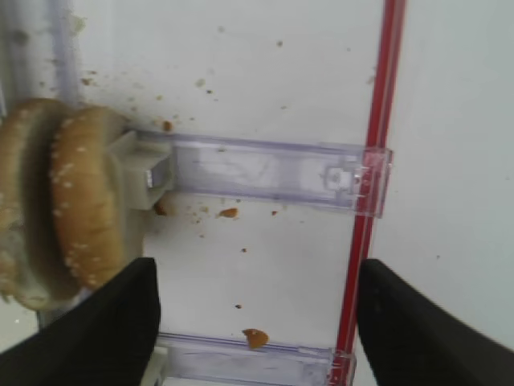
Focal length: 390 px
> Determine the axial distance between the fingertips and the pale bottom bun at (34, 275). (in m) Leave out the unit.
0.027
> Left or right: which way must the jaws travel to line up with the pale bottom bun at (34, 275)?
left
